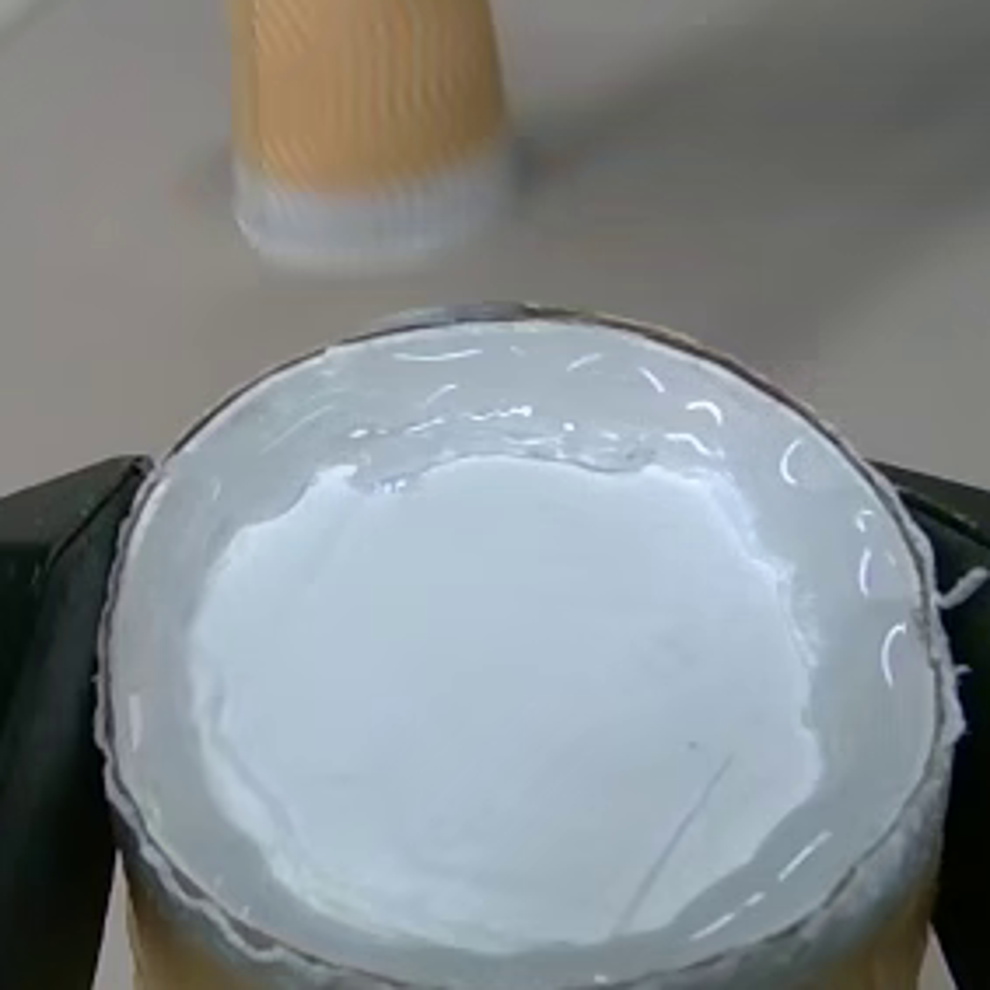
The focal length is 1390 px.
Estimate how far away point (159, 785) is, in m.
0.074
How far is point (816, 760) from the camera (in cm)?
7.2
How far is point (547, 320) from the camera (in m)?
0.096
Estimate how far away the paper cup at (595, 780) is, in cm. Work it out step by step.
Real size ≈ 4.4 cm
Opposite edges: (108, 775), (944, 785)
Size in the image = √((944 - 108)² + (785 - 775)²) = 836 px
Distance from the camera = focal length × real size / size in the image = 1390 × 4.4 / 836 = 7.3 cm
